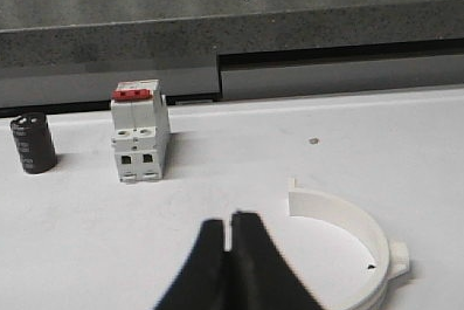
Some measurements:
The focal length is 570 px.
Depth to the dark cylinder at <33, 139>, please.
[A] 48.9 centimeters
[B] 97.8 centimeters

[A] 48.9 centimeters

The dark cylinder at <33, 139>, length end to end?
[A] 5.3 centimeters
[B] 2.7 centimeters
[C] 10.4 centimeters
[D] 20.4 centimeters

[A] 5.3 centimeters

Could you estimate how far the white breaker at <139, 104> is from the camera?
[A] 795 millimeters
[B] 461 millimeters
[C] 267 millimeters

[B] 461 millimeters

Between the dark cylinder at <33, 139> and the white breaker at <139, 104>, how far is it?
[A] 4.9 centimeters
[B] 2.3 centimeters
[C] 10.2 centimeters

[C] 10.2 centimeters

